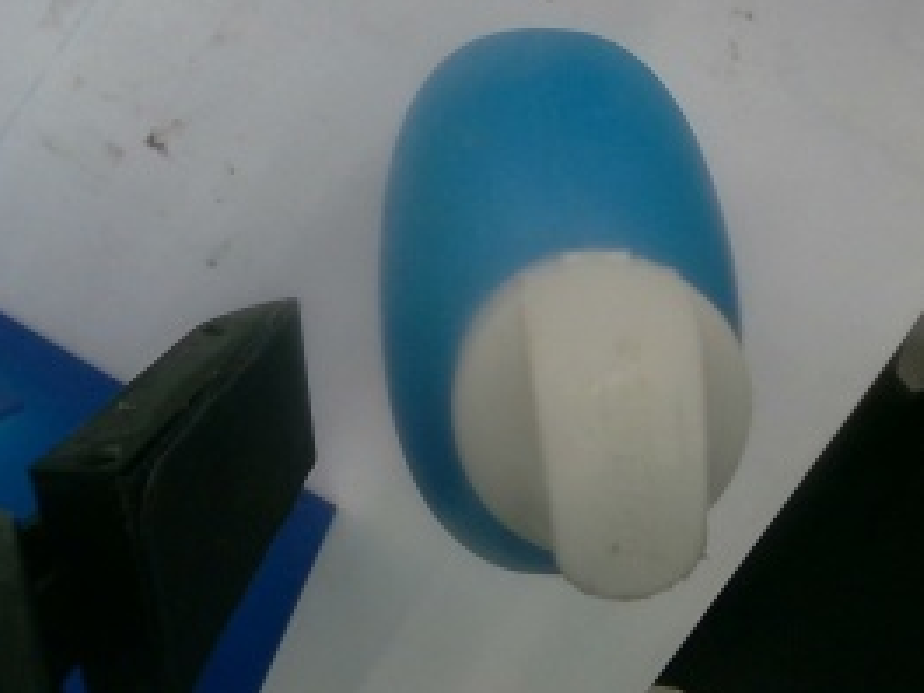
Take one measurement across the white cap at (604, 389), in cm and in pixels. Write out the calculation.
True size ≈ 3.1 cm
Endpoints: (541, 546), (655, 264)
Size in the image = sqrt((655 - 541)^2 + (546 - 264)^2) = 304 px
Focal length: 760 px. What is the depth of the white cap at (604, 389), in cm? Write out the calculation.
Distance = focal length * true size / size in the image = 760 * 3.1 / 304 = 7.8 cm
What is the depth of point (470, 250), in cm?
9.5
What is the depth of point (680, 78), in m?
0.27
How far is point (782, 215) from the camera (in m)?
0.28
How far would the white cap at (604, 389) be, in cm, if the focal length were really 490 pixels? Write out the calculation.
Distance = focal length * true size / size in the image = 490 * 3.1 / 304 = 5.0 cm
